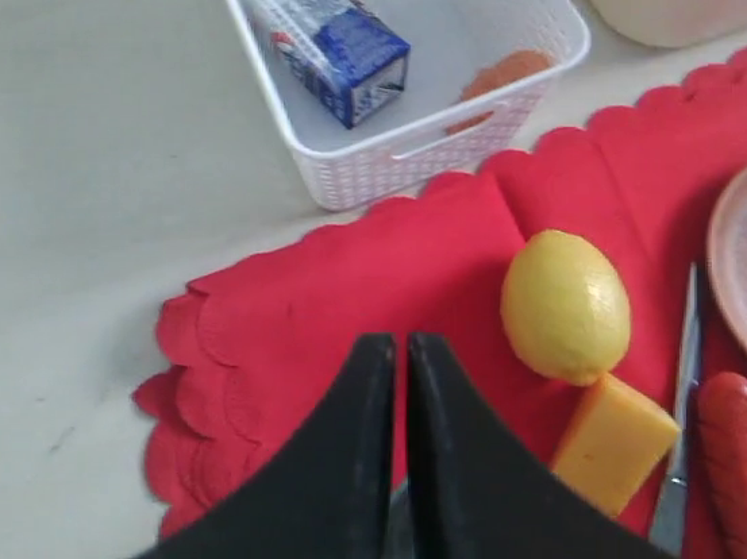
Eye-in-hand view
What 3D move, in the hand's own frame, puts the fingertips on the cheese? 3.6 inches to the right, 4.7 inches down and 5.2 inches forward to get there.
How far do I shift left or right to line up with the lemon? Close to 2.8 inches to the right.
